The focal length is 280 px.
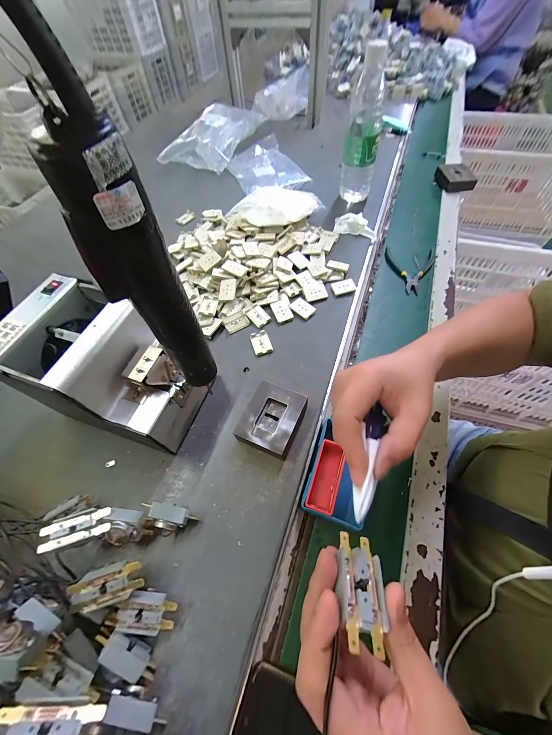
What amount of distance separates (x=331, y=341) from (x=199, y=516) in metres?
0.294

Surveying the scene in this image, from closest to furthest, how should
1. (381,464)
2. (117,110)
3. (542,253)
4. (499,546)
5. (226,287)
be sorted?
(381,464) → (499,546) → (226,287) → (542,253) → (117,110)

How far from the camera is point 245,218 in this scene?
54.1cm

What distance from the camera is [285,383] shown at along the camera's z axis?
1.310ft

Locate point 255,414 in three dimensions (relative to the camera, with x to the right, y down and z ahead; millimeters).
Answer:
(-25, 59, 353)

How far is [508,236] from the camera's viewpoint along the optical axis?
4.196ft

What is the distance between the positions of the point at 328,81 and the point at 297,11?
312 millimetres

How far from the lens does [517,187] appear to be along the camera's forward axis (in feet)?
3.845

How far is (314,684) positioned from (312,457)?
8.40 inches

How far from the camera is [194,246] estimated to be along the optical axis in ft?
1.759

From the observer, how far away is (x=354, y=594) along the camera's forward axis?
0.171 meters

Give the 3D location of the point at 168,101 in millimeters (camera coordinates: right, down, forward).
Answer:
(-698, -1730, 1847)

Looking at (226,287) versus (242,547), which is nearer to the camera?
(242,547)

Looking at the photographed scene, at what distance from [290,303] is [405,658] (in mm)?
408

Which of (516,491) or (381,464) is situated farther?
(516,491)

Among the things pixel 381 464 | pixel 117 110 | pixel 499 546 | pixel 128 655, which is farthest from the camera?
pixel 117 110

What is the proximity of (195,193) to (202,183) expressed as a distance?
0.099 feet

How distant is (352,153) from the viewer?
0.529 m

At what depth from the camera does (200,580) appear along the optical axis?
0.287 m

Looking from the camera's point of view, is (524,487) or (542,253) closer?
(524,487)

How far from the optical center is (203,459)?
0.352 metres

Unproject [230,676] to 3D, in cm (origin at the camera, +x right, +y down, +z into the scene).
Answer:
(-4.0, 27.4, 25.2)

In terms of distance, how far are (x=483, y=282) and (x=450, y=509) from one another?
76.0 centimetres
